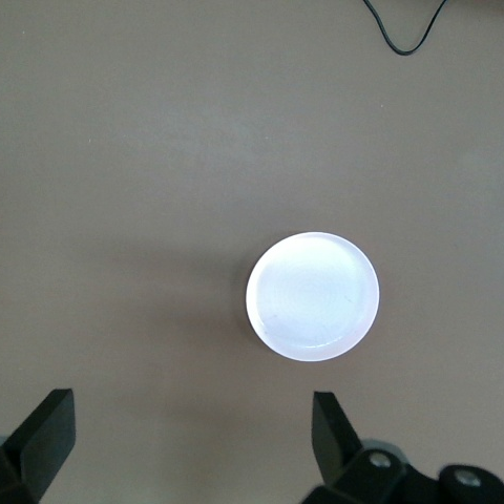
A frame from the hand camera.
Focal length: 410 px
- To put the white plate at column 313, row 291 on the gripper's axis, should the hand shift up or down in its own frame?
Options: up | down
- down
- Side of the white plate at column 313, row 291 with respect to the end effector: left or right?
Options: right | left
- right
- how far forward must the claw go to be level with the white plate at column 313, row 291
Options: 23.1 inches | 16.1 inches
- 16.1 inches
